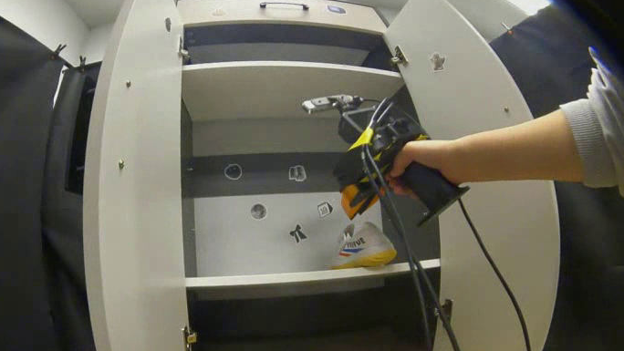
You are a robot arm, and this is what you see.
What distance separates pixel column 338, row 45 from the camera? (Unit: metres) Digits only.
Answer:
0.700
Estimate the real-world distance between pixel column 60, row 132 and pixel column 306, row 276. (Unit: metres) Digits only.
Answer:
0.971
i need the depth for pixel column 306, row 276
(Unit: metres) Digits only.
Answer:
0.415
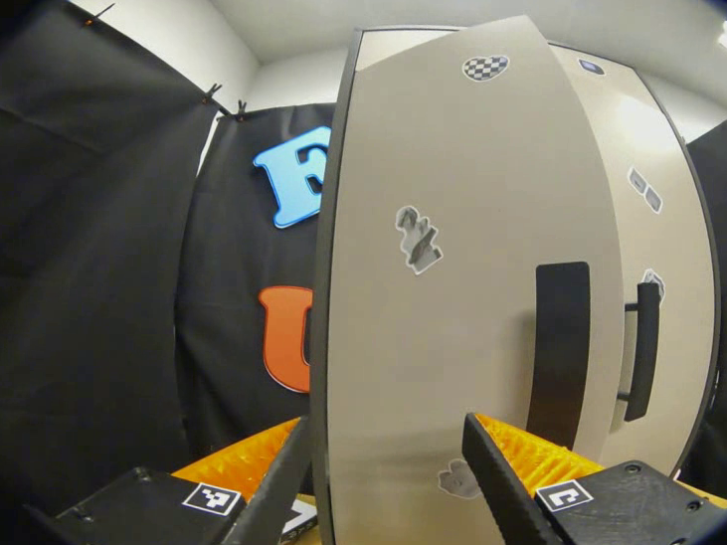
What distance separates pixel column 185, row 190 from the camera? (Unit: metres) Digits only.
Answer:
0.768
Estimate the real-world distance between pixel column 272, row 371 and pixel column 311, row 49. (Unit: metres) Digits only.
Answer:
1.884
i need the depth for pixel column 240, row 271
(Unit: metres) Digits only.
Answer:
0.780
